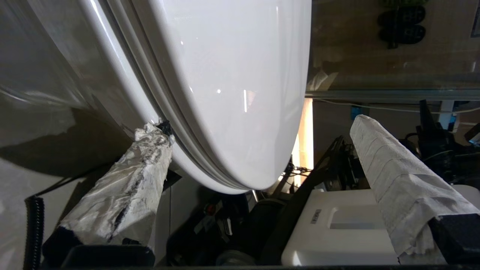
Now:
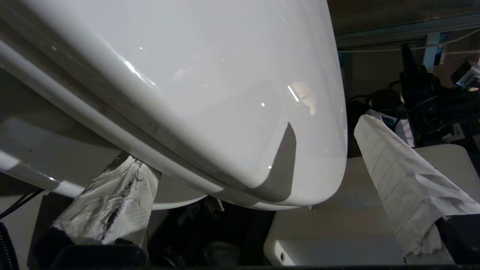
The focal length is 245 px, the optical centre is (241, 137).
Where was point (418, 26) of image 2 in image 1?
[434, 93]
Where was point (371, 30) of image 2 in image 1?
[390, 90]
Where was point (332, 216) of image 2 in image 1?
[350, 236]
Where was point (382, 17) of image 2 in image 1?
[400, 81]
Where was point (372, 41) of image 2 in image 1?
[389, 100]
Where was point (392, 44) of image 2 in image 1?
[408, 105]
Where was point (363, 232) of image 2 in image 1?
[379, 252]
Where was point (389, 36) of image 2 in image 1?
[405, 97]
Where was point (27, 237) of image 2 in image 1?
[55, 218]
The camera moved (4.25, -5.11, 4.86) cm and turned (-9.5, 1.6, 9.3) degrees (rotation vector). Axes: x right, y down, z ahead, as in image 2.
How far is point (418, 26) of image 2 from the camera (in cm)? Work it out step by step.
Same point in image 1: (434, 93)
Lens distortion: small
Without the rotation = (434, 93) rotated by (9.5, -1.6, -9.3) degrees = (420, 19)
Shift in y = 19 - 26 = -7 px, too small to triangulate
Depth by eye ≈ 98.1 cm
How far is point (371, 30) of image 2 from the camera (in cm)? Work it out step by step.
Same point in image 1: (390, 90)
Lens distortion: small
Without the rotation = (390, 90) rotated by (9.5, -1.6, -9.3) degrees = (375, 23)
Shift in y = 23 - 30 = -7 px, too small to triangulate
Depth by eye ≈ 105.2 cm
